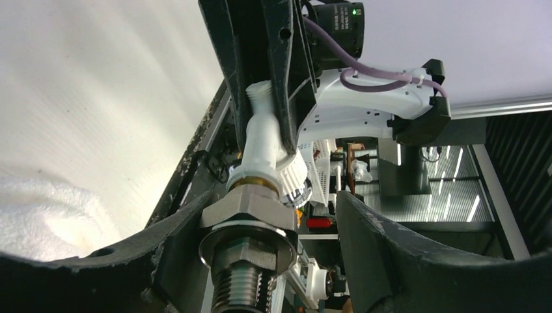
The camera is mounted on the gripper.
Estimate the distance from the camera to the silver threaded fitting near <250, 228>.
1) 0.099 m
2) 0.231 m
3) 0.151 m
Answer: 1)
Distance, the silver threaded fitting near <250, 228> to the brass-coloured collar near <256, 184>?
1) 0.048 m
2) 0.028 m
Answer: 2)
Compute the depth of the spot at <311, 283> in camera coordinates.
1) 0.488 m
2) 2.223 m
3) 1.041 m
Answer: 3)
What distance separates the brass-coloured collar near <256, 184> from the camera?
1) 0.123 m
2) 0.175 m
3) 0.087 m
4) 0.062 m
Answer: 1)
